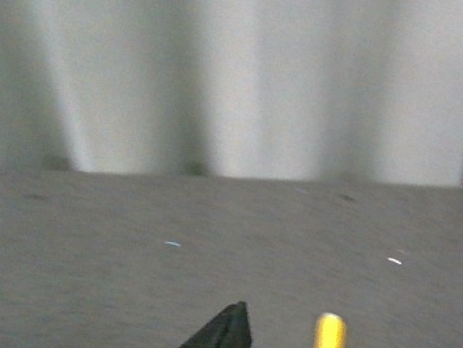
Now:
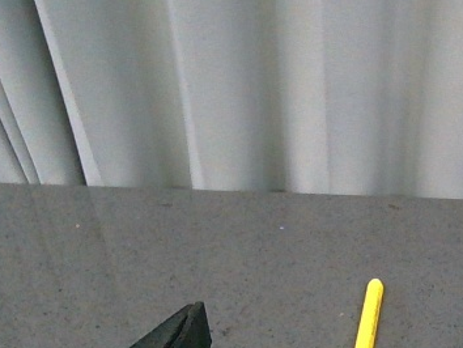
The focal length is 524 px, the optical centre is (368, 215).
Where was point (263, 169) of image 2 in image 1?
[175, 146]
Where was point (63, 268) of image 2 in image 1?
out of view
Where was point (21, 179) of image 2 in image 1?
out of view
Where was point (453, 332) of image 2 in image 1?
out of view
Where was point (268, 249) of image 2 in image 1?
[185, 265]
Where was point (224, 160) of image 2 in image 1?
[120, 135]
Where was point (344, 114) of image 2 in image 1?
[284, 80]
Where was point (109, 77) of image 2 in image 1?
out of view
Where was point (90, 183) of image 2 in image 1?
out of view
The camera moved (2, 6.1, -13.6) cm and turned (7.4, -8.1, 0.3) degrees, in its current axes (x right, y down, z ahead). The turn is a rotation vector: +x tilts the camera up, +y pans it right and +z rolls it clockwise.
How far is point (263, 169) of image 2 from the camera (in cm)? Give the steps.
In image 1: (175, 146)
Lens distortion: small
With the camera's turn undone = (175, 146) rotated by (-7.4, 8.1, -0.3) degrees = (257, 216)
Disparity in y = 216 - 169 = 47 px
Pixels from centre = 216 - 215 = 1 px
Depth = (focal length * move down - pixels from centre * move ahead) / disparity = (524 * 6.1 - 1 * (-13.6)) / 47 = (3196.4 - (-13.6)) / 47 = 3210 / 47 = 68.3 cm
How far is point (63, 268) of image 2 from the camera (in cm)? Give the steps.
In image 1: out of view, so can't triangulate
Depth: about 52.6 cm
